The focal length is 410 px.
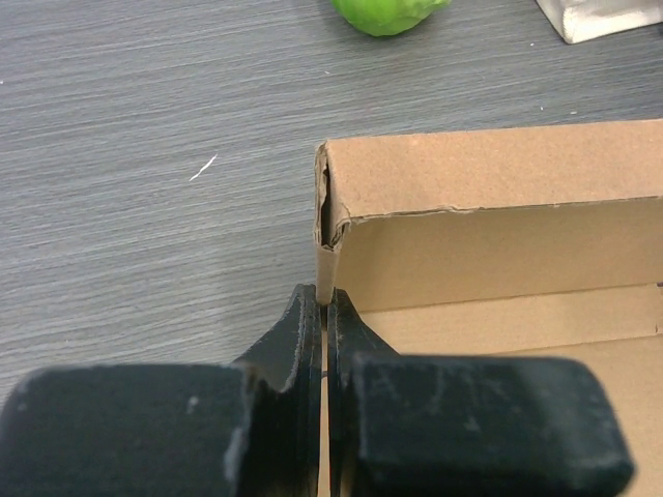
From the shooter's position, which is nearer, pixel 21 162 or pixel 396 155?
pixel 396 155

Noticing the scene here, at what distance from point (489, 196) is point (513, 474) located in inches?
3.11

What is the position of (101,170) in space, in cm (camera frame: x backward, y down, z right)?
(-27.0, -5.4, -15.5)

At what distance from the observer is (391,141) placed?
10.7cm

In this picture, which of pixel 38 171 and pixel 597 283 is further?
pixel 38 171

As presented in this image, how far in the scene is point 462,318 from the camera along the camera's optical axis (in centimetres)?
21.8

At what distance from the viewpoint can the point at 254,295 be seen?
0.239 metres

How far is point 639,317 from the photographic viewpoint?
0.724 ft

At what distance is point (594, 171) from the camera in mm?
104

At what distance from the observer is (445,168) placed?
102mm

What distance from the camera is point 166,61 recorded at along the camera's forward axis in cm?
30.0

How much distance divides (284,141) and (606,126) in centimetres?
20.0

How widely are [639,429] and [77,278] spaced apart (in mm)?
323

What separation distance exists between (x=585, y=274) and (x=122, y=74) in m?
0.331

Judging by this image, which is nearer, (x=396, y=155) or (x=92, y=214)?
(x=396, y=155)

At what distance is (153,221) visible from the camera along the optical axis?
25.6 centimetres

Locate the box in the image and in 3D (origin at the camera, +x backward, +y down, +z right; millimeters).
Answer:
[497,238], at (-160, -5, 65)

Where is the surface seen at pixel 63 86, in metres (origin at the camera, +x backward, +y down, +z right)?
(-0.294, -0.120, -0.197)

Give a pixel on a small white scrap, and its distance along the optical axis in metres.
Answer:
[204,167], 0.269 metres
